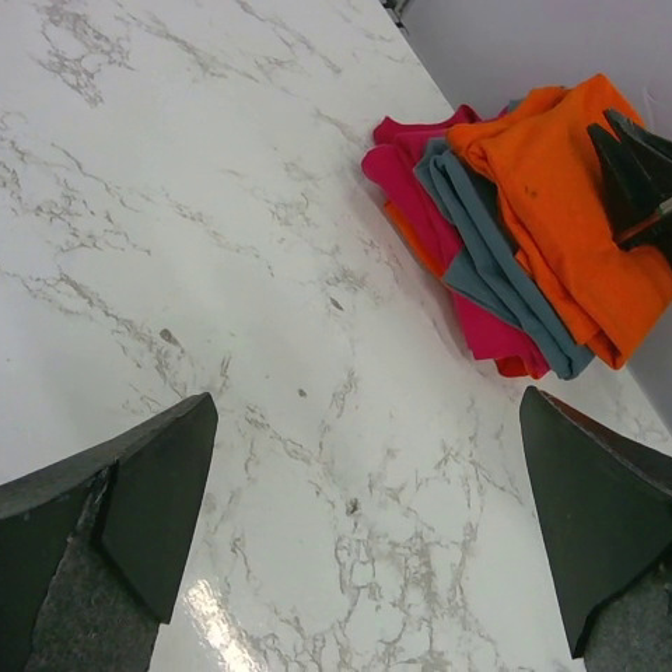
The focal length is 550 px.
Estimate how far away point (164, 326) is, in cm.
35.2
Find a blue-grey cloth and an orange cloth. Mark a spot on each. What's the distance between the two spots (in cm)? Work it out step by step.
Blue-grey cloth: pixel (465, 196), depth ≈ 39.9 cm
Orange cloth: pixel (608, 293), depth ≈ 40.7 cm
Offset in the image plane ≈ 12.8 cm
Depth offset = 40.7 - 39.9 = 0.8 cm
Straight-line distance = √(offset in the image plane² + depth offset²) = √(12.8² + 0.8²) = 12.8 cm
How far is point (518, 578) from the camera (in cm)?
40.7
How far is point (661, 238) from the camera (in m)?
0.431
